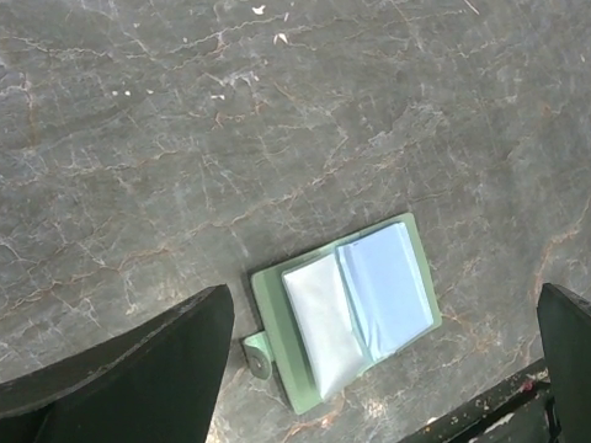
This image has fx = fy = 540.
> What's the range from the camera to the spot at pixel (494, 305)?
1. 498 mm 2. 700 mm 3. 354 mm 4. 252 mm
1.
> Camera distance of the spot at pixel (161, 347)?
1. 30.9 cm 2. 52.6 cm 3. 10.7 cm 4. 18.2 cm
3.
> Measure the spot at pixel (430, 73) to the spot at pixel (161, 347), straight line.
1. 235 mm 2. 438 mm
2.
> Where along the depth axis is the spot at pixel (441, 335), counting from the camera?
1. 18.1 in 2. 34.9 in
1.
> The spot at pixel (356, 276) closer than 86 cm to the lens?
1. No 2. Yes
2.
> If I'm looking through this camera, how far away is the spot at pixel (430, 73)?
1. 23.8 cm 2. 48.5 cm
2.
